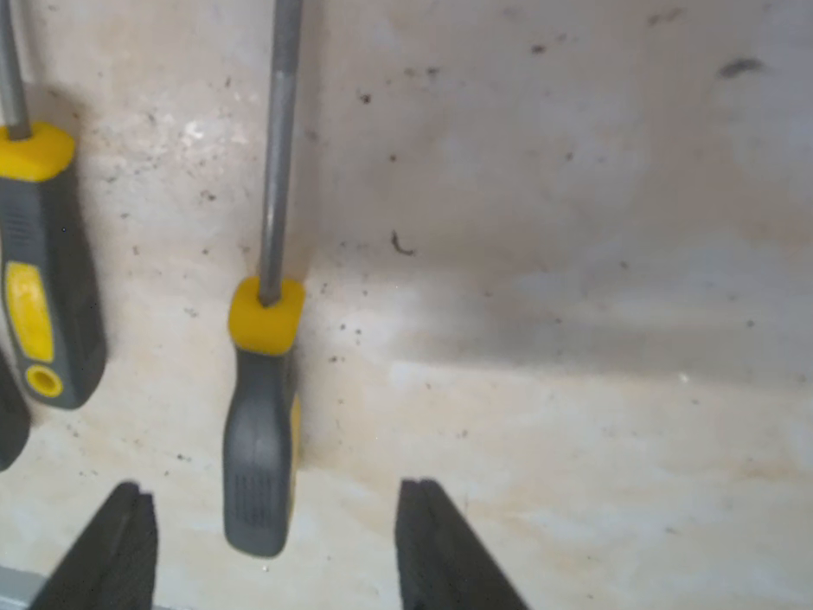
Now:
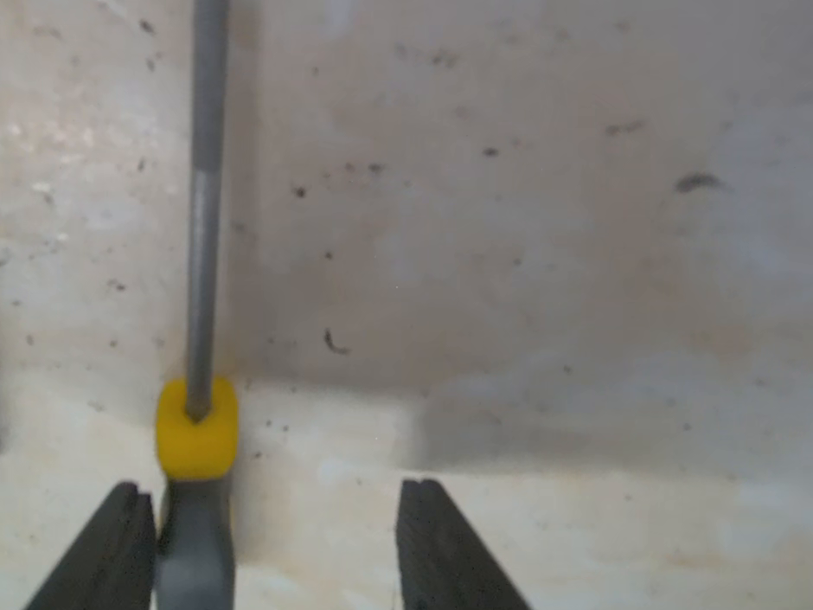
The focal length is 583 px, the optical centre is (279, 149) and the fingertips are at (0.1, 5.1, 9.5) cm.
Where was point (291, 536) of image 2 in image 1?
[365, 442]
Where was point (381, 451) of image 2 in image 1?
[448, 354]
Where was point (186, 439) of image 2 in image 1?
[254, 317]
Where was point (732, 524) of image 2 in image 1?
[808, 432]
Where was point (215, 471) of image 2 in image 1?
[278, 348]
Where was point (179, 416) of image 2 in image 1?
[251, 300]
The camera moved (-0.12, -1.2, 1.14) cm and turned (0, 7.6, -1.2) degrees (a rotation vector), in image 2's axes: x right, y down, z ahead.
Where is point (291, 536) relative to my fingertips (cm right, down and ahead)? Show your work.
In image 1: (365, 442)
Lens distortion: small
Without the rotation = (365, 442) rotated by (0, -7.6, 1.2) degrees = (281, 440)
Parallax in y = 440 - 536 = -96 px
Pixels from centre = 440 - 149 = 291 px
Depth = (focal length * move down - pixels from centre * move ahead) / parallax = (583 * (-1.2) - 291 * 1.14) / (-96) = (-699.6 - 331.74) / (-96) = -1031.34 / (-96) = 10.7 cm
Right of the camera: about 0.2 cm
Down from the camera: about 6.6 cm
Offset = (right, down, depth) - fingertips = (0.2, 6.6, 10.7) - (0.1, 5.1, 9.5) = (0.1, 1.5, 1.2) cm
Between the fingers? no
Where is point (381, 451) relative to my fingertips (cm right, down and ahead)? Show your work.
In image 1: (448, 354)
Lens distortion: small
Without the rotation = (448, 354) rotated by (0, -7.6, 1.2) degrees = (363, 351)
Parallax in y = 351 - 451 = -100 px
Pixels from centre = 351 - 149 = 202 px
Depth = (focal length * move down - pixels from centre * move ahead) / parallax = (583 * (-1.2) - 202 * 1.14) / (-100) = (-699.6 - 230.28) / (-100) = -929.88 / (-100) = 9.3 cm
Right of the camera: about 1.6 cm
Down from the camera: about 4.5 cm
Offset = (right, down, depth) - fingertips = (1.6, 4.5, 9.3) - (0.1, 5.1, 9.5) = (1.5, -0.6, -0.2) cm
Between the fingers? yes
